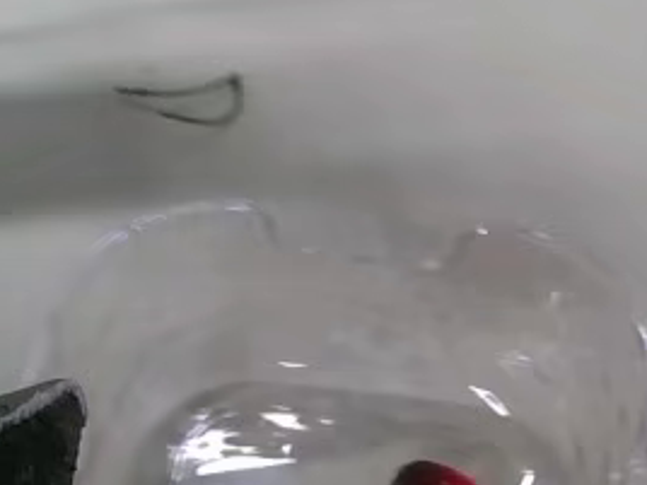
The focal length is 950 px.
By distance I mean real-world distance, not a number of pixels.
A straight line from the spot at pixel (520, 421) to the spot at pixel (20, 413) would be 232 millimetres long.
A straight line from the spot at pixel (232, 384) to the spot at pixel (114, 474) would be 47 millimetres long.
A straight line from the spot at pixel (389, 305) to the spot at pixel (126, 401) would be 94 millimetres long.
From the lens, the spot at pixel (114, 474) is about 288 millimetres away.
